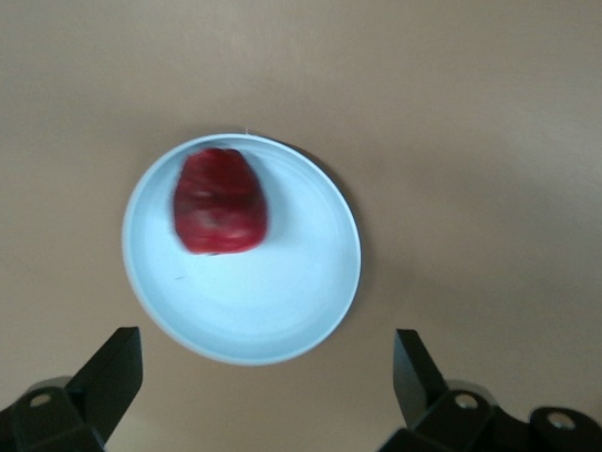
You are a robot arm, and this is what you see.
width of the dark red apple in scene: 0.061 meters.
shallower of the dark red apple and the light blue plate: The dark red apple.
